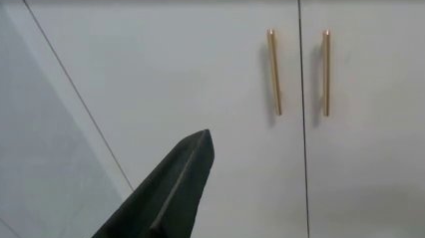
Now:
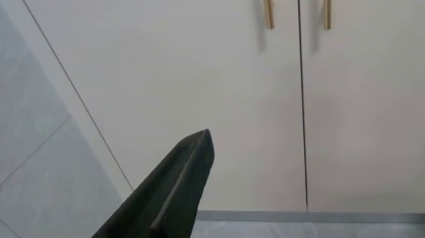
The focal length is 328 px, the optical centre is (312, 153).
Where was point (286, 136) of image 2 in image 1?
[291, 189]
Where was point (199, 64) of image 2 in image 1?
[216, 134]
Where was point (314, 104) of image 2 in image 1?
[315, 164]
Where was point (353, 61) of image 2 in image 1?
[349, 133]
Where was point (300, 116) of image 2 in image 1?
[303, 173]
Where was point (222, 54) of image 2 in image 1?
[237, 127]
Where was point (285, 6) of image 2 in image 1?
[291, 94]
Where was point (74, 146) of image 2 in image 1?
[106, 198]
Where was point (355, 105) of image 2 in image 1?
[351, 165]
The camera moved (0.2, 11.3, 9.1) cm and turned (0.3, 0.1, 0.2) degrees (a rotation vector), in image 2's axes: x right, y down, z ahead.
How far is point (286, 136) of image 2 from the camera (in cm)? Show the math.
Match in image 1: (291, 189)
Lens distortion: small
Corrected for the turn = (291, 189) rotated by (-0.3, -0.1, -0.2) degrees = (291, 191)
Shift in y = 191 - 136 = 55 px
Pixels from centre = 191 - 153 = 38 px
Depth = (focal length · move down - pixels from centre · move ahead) / shift = (328 · 11.3 - 38 · 9.1) / 55 = (3706.4 - 345.8) / 55 = 3360.6 / 55 = 61.1 cm
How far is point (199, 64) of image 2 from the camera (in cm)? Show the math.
Match in image 1: (216, 134)
Lens distortion: small
Corrected for the turn = (216, 134) rotated by (-0.3, -0.1, -0.2) degrees = (215, 136)
Shift in y = 136 - 64 = 72 px
Pixels from centre = 136 - 153 = -17 px
Depth = (focal length · move down - pixels from centre · move ahead) / shift = (328 · 11.3 - (-17) · 9.1) / 72 = (3706.4 - (-154.7)) / 72 = 3861.1 / 72 = 53.6 cm
